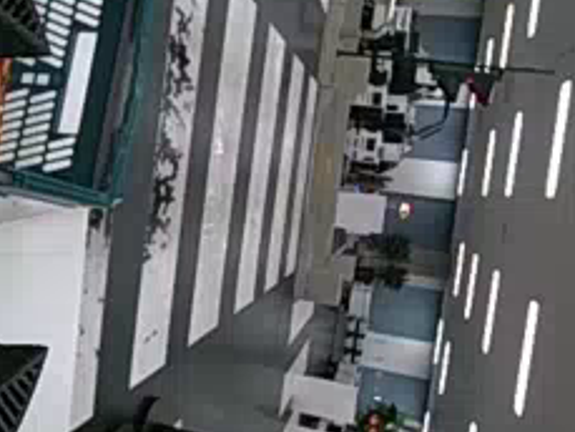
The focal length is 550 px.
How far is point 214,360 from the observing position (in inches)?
152.85

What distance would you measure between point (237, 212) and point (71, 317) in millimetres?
3260

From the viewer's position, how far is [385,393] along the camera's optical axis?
14756mm

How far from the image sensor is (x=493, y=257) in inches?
356.25

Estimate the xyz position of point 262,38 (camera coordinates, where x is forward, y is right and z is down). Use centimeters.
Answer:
(392.2, -18.9, -129.0)

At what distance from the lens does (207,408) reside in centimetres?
386.3

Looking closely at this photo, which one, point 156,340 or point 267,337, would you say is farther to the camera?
point 267,337

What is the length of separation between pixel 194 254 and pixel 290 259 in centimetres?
311.8

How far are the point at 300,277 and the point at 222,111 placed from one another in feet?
12.64

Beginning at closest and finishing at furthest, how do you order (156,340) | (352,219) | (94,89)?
(94,89)
(156,340)
(352,219)

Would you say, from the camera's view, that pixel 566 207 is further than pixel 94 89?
Yes

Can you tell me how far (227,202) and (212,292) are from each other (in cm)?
61.3

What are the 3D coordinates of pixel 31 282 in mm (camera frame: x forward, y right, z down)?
(572, -279, 73)

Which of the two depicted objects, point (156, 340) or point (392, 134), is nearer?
point (156, 340)

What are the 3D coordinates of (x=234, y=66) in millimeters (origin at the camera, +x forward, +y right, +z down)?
(3424, -341, -952)

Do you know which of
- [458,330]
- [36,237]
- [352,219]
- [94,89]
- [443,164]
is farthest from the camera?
[443,164]

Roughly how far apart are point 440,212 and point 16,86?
48.194 ft

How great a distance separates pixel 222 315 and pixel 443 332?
10.70 m

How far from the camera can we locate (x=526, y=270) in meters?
6.81

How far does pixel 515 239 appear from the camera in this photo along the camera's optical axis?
7.64 meters

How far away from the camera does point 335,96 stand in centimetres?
714.9

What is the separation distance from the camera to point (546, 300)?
581.0 cm

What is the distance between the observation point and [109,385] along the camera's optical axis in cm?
237.7
